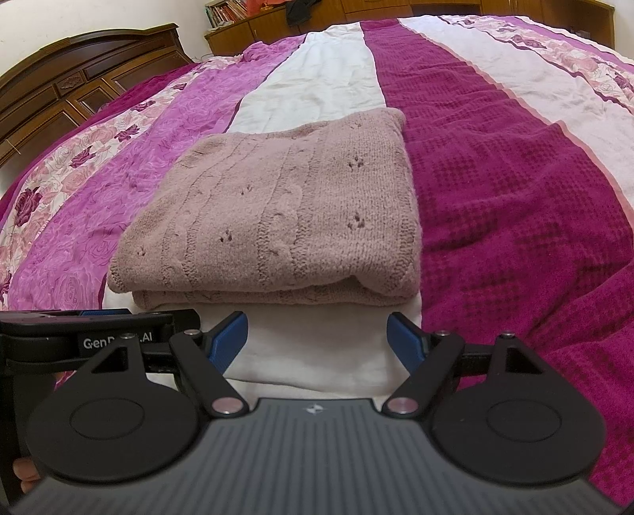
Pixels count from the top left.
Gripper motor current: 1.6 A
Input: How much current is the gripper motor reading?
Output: 1.6 A
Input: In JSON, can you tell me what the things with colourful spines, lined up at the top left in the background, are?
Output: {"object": "books"}
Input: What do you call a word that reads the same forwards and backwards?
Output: A palindrome
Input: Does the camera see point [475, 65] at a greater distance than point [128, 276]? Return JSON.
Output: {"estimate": true}
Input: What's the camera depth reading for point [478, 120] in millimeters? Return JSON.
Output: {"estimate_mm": 282}
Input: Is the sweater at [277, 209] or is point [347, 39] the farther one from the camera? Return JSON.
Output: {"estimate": "point [347, 39]"}
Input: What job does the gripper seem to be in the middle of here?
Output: Folding or handling knitwear
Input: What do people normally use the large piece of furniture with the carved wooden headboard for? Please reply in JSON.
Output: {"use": "sleeping"}
